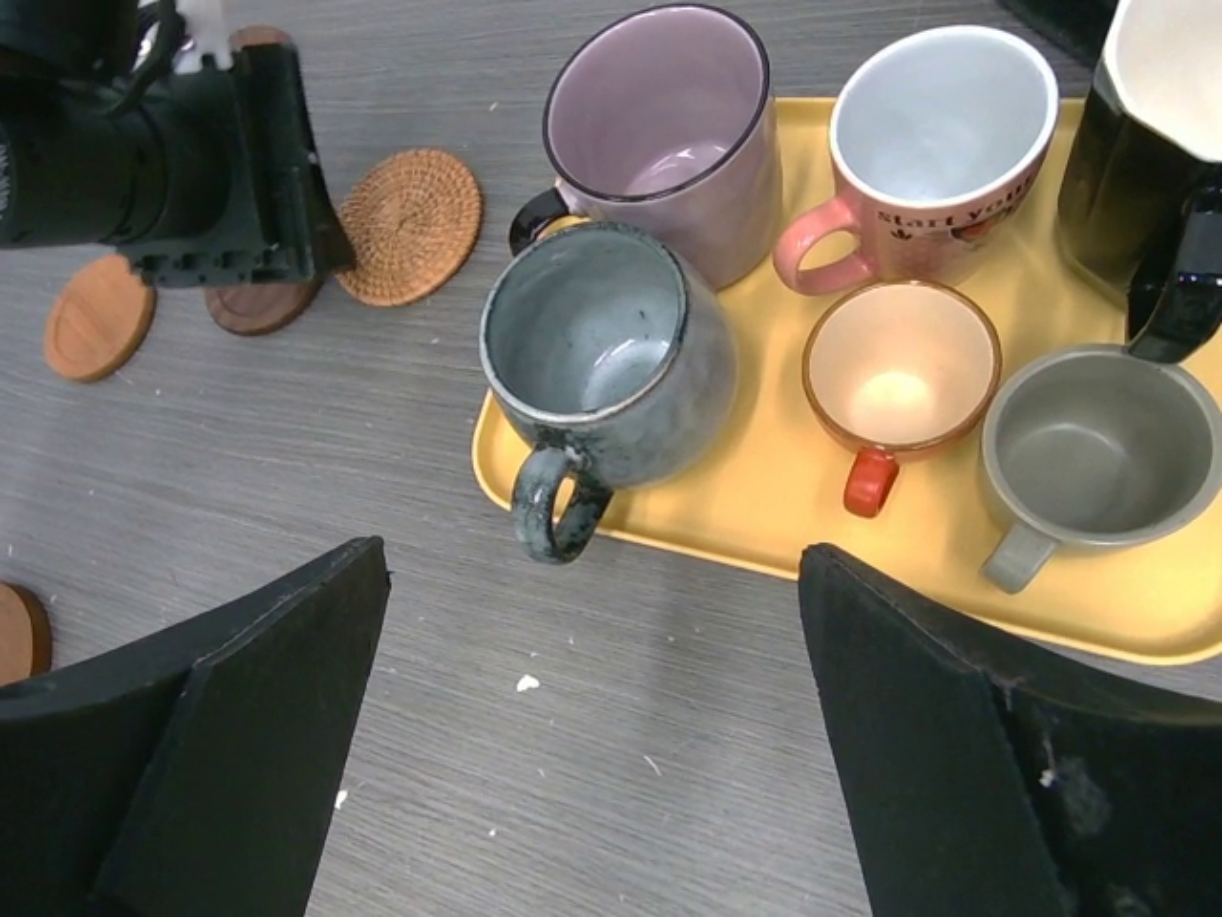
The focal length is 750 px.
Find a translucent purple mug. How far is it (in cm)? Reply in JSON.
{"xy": [659, 115], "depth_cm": 33.7}
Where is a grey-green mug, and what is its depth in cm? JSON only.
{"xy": [608, 358], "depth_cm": 34.8}
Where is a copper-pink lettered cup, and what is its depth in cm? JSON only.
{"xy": [944, 123], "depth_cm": 27.8}
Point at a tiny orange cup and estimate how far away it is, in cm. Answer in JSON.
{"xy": [902, 362], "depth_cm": 29.6}
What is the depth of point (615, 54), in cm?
30.6
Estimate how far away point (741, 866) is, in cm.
28.3
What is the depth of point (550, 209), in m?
0.297
